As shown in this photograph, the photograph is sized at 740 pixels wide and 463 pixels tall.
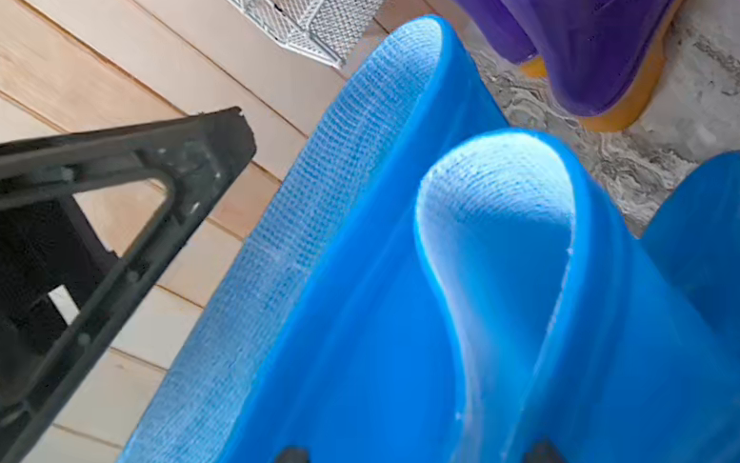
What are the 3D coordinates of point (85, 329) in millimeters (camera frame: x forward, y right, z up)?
(154, -63, -19)

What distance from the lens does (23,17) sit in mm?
514

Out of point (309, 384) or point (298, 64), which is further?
point (298, 64)

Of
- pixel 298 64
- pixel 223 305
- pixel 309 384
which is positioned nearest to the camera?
pixel 309 384

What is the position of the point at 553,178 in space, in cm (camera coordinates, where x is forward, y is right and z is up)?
(12.2, 3.6, 1.0)

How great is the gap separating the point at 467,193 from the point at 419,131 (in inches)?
1.41

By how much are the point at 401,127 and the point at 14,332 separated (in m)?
0.10

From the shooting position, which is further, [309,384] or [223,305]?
[223,305]

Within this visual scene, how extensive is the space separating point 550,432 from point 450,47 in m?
0.10

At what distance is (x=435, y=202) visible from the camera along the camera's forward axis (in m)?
0.14

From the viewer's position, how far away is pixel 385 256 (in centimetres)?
17.3

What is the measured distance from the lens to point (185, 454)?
7.46 inches

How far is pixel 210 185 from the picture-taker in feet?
0.58

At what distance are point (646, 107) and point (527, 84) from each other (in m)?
0.13

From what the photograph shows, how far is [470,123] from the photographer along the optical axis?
0.18 metres

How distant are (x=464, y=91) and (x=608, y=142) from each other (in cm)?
32.6

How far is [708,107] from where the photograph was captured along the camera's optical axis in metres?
0.41

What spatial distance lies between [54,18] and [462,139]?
1.537ft

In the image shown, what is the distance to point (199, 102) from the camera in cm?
60.2

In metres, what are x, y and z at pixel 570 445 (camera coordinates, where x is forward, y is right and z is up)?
(0.108, 0.033, -0.031)

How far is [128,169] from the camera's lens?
167 millimetres

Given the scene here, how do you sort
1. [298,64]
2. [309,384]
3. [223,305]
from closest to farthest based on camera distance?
1. [309,384]
2. [223,305]
3. [298,64]
